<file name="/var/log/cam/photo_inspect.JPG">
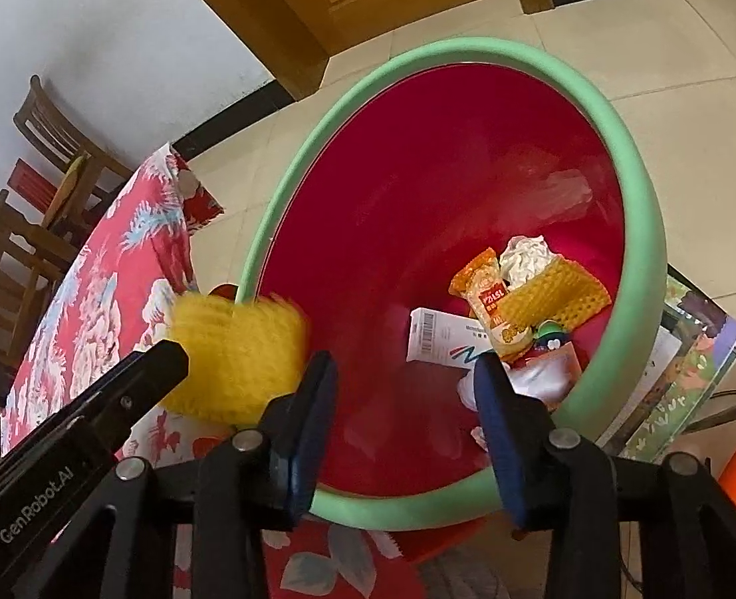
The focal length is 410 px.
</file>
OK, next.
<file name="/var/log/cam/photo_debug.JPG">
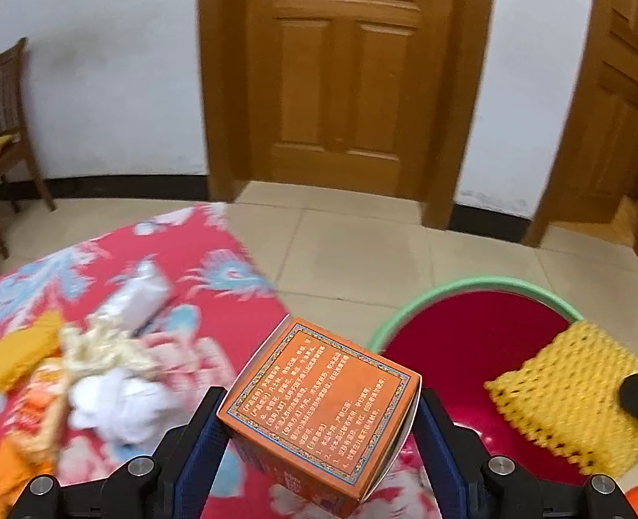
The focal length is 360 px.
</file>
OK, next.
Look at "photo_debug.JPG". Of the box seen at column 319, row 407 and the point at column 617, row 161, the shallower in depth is the box seen at column 319, row 407.
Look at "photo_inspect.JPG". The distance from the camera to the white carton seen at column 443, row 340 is 36.5 centimeters.
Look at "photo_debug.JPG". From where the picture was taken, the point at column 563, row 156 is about 111.0 centimeters away.
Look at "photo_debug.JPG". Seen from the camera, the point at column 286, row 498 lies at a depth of 16.9 centimeters.
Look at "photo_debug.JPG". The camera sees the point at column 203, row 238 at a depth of 36.4 centimeters.
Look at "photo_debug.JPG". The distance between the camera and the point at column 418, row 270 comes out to 120.8 centimeters.
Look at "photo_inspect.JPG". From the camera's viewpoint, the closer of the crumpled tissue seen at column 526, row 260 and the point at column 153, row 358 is the point at column 153, row 358.
